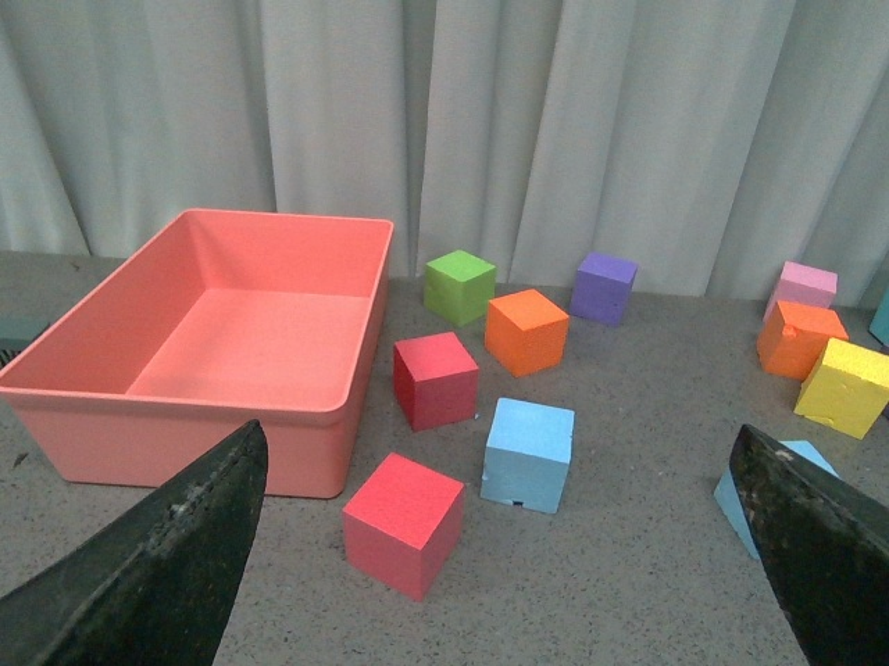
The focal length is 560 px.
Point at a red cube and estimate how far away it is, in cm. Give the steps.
Position in the image: (403, 519)
Opposite edges: (372, 576), (430, 469)
Apparent size = √((430 - 372)² + (576 - 469)²) = 122 px
Real size ≈ 8.1 cm
Distance from the camera = focal length · real size / apparent size = 560 · 8.1 / 122 = 37.2 cm
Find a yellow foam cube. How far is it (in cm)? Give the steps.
Position in the image: (843, 396)
Opposite edges: (832, 426), (863, 348)
Apparent size = √((863 - 832)² + (426 - 348)²) = 84 px
Real size ≈ 8.1 cm
Distance from the camera = focal length · real size / apparent size = 560 · 8.1 / 84 = 54.0 cm
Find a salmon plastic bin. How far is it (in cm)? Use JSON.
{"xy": [242, 318], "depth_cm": 64.4}
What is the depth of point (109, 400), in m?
0.37
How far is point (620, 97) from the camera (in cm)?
63.3
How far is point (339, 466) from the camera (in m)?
0.42
